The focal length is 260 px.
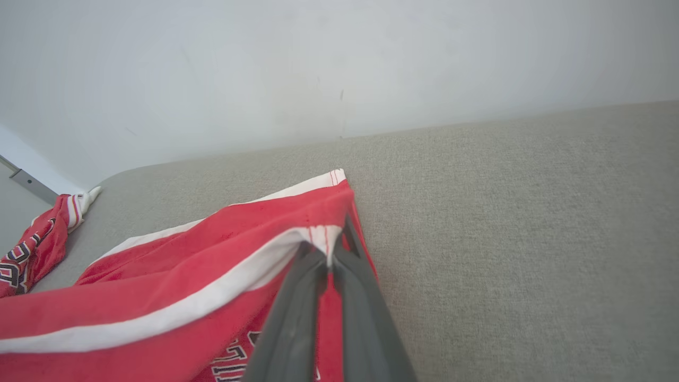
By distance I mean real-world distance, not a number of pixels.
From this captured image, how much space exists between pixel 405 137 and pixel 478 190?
0.14 m

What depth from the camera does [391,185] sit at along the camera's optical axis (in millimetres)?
274

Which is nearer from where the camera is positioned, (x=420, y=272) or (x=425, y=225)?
(x=420, y=272)

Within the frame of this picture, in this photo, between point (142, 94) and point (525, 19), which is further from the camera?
point (142, 94)

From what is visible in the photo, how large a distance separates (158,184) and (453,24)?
533 millimetres

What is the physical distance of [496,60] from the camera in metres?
0.39

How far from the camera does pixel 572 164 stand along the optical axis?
0.23m

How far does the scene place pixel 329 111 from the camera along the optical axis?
20.15 inches

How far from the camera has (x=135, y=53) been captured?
1.659 ft

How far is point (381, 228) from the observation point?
0.778ft

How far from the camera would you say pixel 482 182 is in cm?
24.5

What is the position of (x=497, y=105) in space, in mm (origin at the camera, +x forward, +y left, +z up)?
(435, -264, 178)

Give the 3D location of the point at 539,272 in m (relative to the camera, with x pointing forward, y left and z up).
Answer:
(0.177, -0.137, -0.043)

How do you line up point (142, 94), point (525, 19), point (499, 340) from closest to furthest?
point (499, 340)
point (525, 19)
point (142, 94)

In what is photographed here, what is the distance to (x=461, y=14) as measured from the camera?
0.36 m

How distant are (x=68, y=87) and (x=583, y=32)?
1048 mm

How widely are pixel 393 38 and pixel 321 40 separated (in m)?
0.12

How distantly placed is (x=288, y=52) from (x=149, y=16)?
0.27 m

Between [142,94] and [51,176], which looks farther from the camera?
[51,176]

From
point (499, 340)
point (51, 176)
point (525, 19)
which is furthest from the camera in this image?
point (51, 176)

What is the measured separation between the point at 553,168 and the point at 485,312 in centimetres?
15.9

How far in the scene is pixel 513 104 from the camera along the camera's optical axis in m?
0.43

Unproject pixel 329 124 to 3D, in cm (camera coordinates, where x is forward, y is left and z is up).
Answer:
(53.4, 2.5, 17.7)
